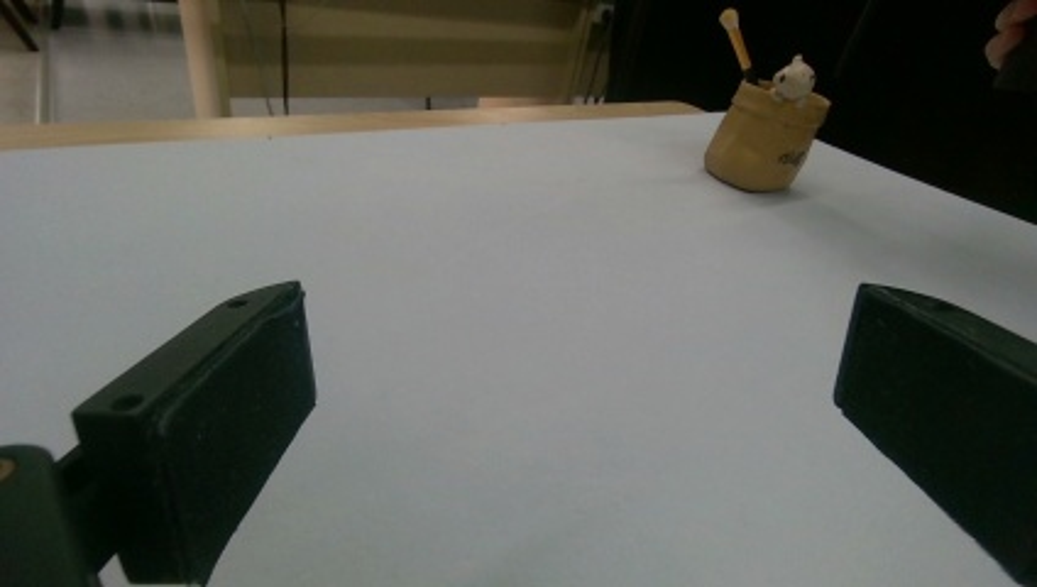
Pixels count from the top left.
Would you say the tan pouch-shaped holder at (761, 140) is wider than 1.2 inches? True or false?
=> true
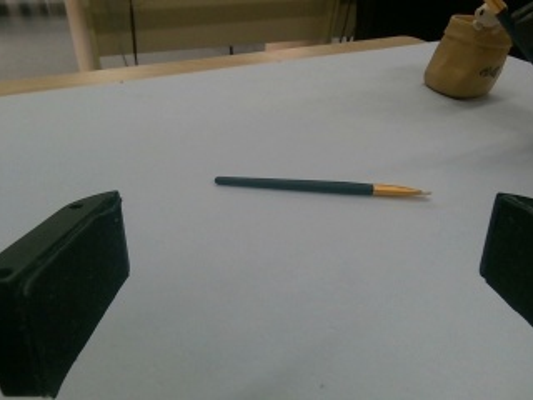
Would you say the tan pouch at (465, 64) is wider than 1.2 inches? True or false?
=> true
